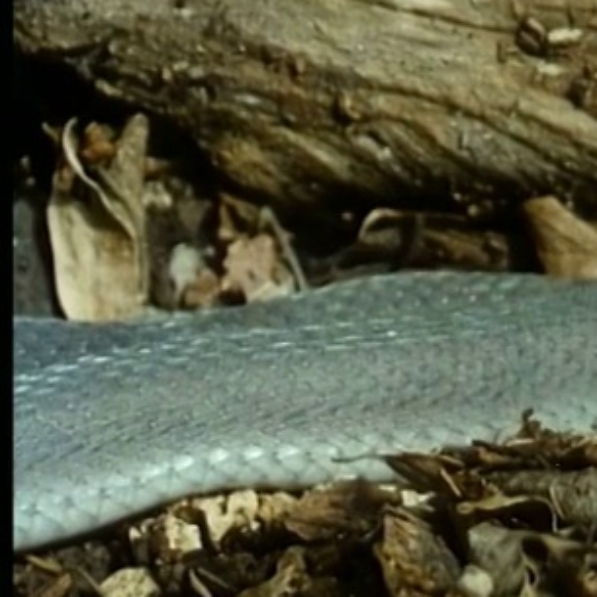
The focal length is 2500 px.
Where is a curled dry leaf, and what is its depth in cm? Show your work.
Position in the image: (100, 226)
Edge pixels: (96, 132), (96, 320)
Size in pixels = 320 − 132 = 188 px
Real size ≈ 4.6 cm
Depth = focal length × real size / size in pixels = 2500 × 4.6 / 188 = 61.2 cm
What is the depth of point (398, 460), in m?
0.542
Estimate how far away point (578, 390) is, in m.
0.543
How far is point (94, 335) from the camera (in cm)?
60.8
